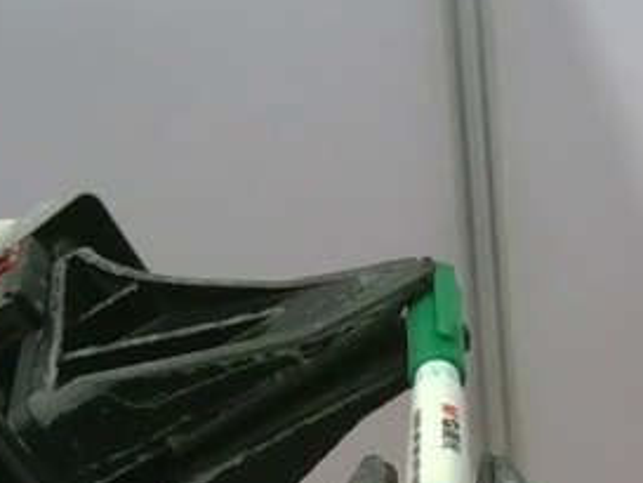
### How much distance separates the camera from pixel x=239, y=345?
21.0 cm

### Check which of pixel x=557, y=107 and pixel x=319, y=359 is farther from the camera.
pixel x=557, y=107

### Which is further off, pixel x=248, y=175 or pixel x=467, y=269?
pixel x=467, y=269

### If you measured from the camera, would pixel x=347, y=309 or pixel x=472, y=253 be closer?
pixel x=347, y=309

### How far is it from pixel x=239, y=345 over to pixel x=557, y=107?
70.4 cm

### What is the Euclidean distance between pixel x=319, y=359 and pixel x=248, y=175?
57.7 cm

